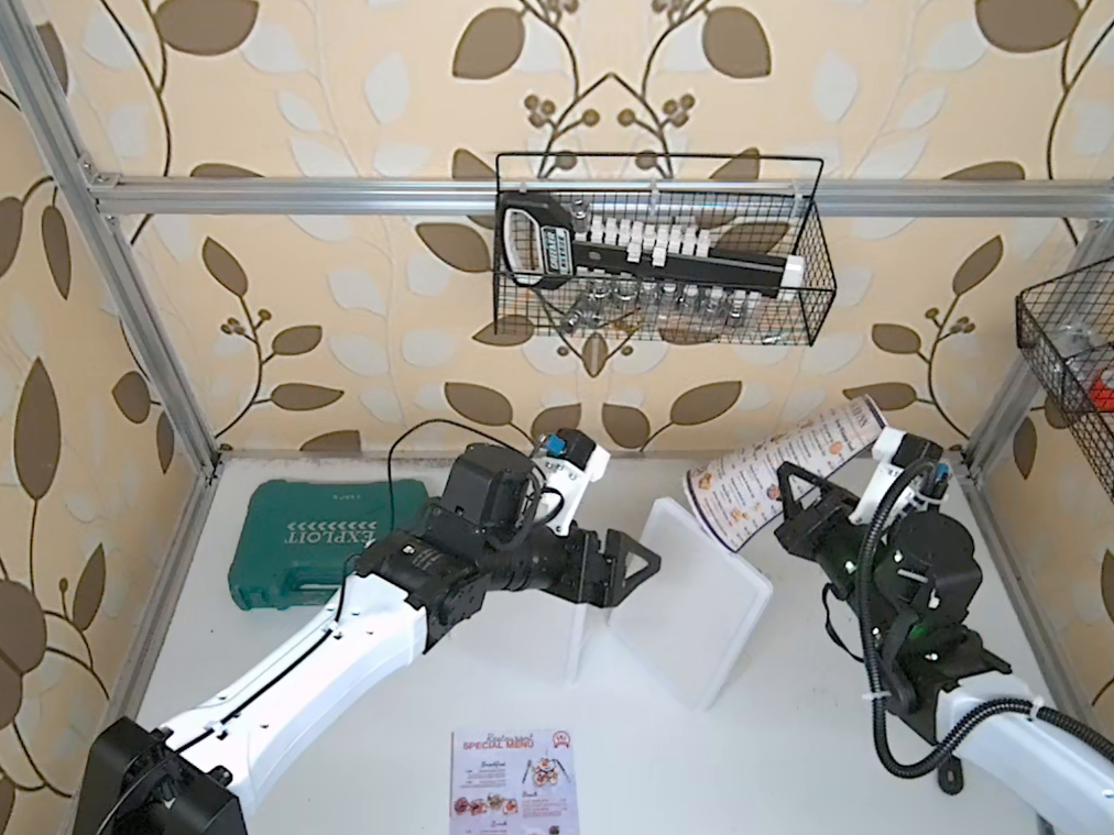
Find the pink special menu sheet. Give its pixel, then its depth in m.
(513, 822), 0.883 m
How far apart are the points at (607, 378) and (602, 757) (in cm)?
53.2
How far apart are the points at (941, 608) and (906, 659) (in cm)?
7.0
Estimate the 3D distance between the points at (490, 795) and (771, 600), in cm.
37.4
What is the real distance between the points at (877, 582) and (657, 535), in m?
0.30
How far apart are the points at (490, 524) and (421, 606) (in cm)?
10.0
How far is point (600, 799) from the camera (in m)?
0.90
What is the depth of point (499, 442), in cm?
65.6
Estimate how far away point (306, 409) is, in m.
1.20
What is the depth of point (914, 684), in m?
0.63
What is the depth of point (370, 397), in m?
1.19
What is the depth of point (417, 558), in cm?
59.1
